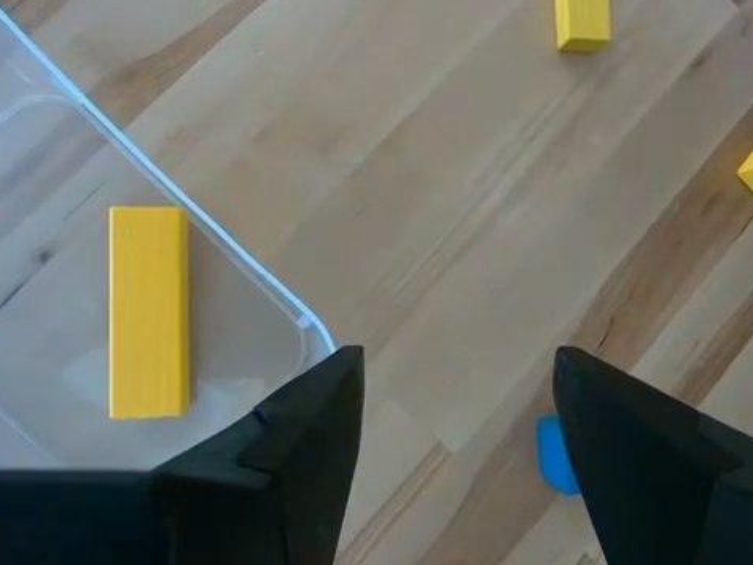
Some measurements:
1. Should a rope on the yellow bar at (x=148, y=312) be pulled rightwards to centre it in the frame?
yes
2. Would a leftward sideways sweep of the gripper, in the camera's view, be the direction that could clip the blue cube at (x=553, y=455)?
no
3. If this picture were projected onto a translucent screen, which side would the blue cube at (x=553, y=455) be on for someone watching from behind it: right or left?
left
